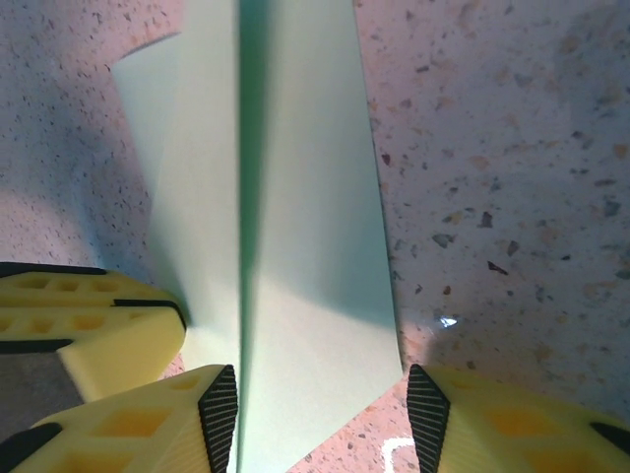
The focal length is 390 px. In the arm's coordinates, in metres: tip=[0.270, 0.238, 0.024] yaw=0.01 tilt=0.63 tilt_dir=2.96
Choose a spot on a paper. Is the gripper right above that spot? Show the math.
Paper: at (320, 354)
Where the gripper would land: (359, 347)
Offset right in the picture ≈ -0.013 m
Offset up in the picture ≈ -0.008 m
Picture right, in the arm's axes = (cos(yaw), sin(yaw)) = (cos(0.01), sin(0.01)) = (1.000, 0.010)
Picture up, in the arm's axes = (-sin(yaw), cos(yaw)) = (-0.010, 1.000)
Move = offset right × picture right + offset up × picture up = -0.013 × (1.000, 0.010) + (-0.008) × (-0.010, 1.000) = (-0.013, -0.008) m
Target = tip + move = (0.270, 0.238) + (-0.013, -0.008) = (0.257, 0.230) m
Distance to move = √((-0.013)² + (-0.008)²) = 0.015 m
Lined up (within 0.02 m)? 0.015 < 0.02, so yes
